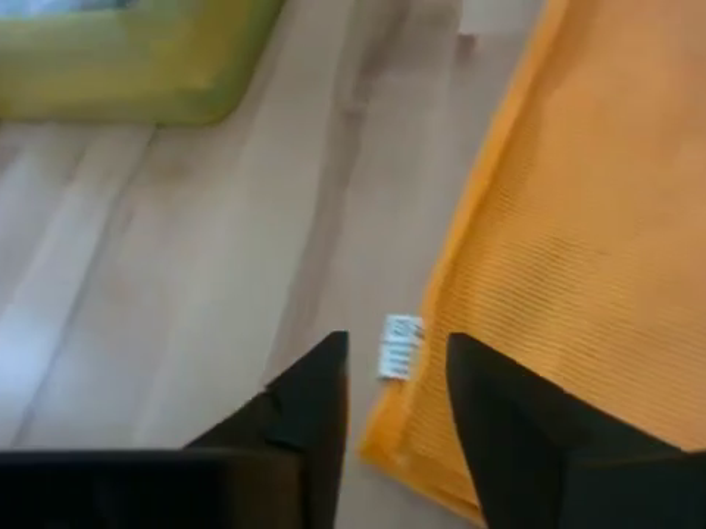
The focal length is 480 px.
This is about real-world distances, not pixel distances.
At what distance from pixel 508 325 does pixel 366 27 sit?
164mm

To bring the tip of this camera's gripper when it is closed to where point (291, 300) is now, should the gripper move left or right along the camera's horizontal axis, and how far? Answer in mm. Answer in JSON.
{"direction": "left", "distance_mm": 33}

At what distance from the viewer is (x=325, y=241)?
18.2cm

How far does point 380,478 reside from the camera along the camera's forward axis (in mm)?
139

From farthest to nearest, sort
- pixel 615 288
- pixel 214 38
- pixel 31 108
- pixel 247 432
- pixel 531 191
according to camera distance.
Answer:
1. pixel 31 108
2. pixel 214 38
3. pixel 531 191
4. pixel 615 288
5. pixel 247 432

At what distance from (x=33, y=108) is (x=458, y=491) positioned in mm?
272

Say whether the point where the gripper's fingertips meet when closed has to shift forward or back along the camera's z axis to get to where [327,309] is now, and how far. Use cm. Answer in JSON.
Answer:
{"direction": "forward", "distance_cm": 6.0}

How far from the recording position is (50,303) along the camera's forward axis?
202mm

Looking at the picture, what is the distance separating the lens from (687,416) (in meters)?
0.128

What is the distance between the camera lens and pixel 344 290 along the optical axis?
0.171 meters

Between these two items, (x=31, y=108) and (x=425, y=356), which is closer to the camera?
(x=425, y=356)

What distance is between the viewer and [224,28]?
0.211 meters

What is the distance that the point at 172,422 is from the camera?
0.539 feet

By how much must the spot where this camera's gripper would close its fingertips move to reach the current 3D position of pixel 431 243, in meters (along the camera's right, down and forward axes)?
(0.017, -0.028, 0.062)

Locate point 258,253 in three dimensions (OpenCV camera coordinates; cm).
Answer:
(-3.7, -0.4, 18.7)

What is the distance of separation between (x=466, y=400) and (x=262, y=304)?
10.4 centimetres

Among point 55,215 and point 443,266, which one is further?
point 55,215

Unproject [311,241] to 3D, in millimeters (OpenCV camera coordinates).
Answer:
(-16, -9, 184)

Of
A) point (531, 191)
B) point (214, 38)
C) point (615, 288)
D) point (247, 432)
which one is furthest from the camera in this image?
point (214, 38)

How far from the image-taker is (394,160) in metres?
0.192

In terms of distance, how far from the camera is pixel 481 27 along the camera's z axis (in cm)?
21.4

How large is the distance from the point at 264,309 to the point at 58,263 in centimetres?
10.6

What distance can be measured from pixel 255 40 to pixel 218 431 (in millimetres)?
219

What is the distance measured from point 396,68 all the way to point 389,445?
0.161 m

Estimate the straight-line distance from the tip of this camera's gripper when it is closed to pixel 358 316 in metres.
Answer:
0.057

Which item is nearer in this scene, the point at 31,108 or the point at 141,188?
the point at 141,188

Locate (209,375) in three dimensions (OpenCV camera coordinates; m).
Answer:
(-0.051, 0.040, 0.169)
